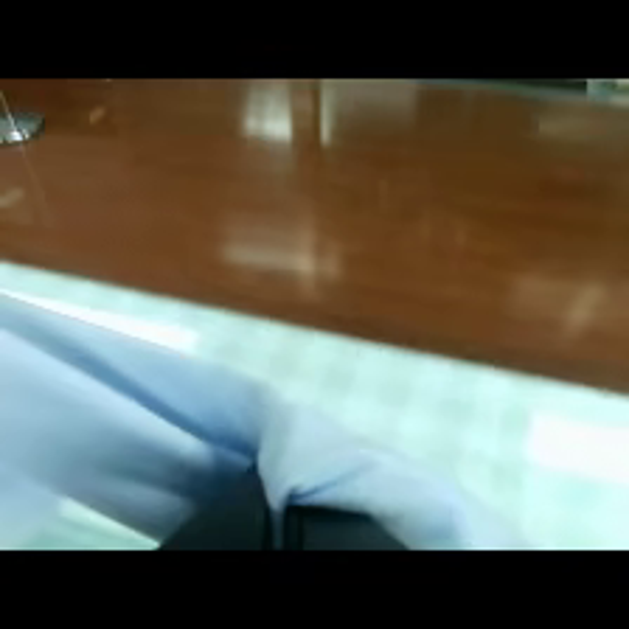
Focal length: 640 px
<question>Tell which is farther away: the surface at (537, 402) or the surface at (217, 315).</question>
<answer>the surface at (217, 315)</answer>
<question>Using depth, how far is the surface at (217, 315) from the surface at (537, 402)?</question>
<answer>447 mm</answer>
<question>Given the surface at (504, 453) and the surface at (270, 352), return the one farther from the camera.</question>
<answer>the surface at (270, 352)</answer>
